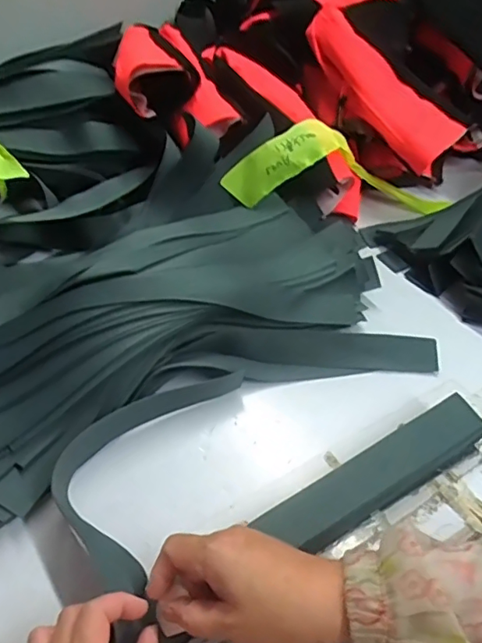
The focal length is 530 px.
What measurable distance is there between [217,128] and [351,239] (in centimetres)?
20.3

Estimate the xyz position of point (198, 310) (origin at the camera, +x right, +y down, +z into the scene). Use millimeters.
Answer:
(-41, -9, 514)

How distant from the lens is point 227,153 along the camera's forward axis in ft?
2.126

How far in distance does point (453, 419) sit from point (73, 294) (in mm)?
380

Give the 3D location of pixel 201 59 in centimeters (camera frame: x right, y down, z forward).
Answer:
(-5.0, -32.6, 70.6)

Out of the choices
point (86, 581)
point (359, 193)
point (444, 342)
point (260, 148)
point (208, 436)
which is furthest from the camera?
point (359, 193)

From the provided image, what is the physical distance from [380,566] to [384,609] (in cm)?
2.3

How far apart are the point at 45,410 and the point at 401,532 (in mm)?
317

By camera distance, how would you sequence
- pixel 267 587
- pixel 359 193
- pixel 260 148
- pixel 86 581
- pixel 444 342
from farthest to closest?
pixel 359 193, pixel 260 148, pixel 444 342, pixel 86 581, pixel 267 587

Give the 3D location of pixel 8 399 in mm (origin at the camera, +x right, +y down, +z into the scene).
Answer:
(-207, 71, 470)

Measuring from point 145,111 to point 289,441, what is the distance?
0.422 m

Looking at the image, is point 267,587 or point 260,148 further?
point 260,148

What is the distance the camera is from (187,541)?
13.31 inches

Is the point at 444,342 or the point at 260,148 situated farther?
the point at 260,148

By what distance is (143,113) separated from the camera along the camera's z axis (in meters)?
0.657

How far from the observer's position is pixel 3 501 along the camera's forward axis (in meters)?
0.423

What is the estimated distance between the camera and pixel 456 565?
29.7cm

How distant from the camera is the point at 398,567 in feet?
0.954

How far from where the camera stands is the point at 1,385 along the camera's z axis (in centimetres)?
48.0

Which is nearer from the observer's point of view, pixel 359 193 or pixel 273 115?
pixel 273 115

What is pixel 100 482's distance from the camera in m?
0.453

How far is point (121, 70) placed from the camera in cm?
65.0

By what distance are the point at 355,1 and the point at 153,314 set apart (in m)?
0.502
